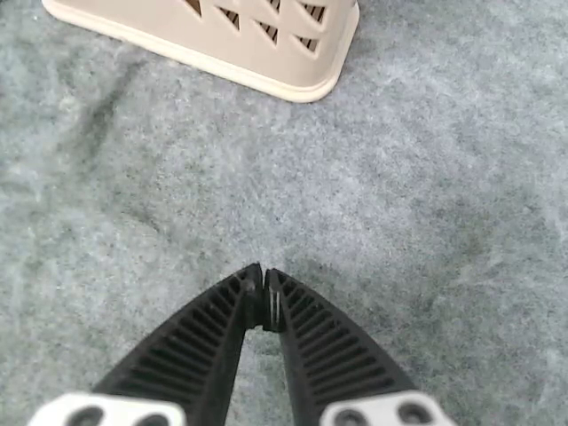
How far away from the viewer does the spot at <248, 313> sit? 0.116 m
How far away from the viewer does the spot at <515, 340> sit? 0.158 m
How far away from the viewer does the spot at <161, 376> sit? 0.082 m
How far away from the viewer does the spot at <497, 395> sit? 0.151 m
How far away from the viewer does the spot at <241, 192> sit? 0.168 m
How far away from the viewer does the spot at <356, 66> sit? 0.193 m
